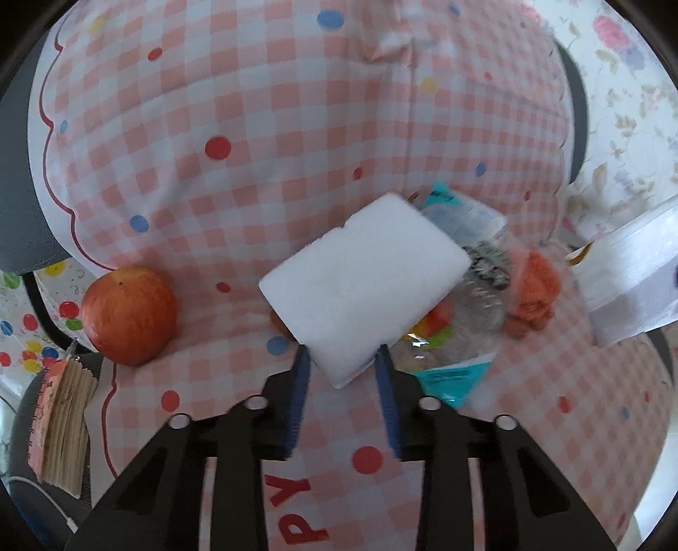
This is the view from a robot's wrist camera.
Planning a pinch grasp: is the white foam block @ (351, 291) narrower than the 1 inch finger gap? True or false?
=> false
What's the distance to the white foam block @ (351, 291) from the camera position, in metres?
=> 0.129 metres
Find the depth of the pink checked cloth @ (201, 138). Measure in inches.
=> 4.5 inches
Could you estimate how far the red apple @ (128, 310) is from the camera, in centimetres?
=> 13.0 centimetres
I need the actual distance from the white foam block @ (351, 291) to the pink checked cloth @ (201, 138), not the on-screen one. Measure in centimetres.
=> 12.0 centimetres
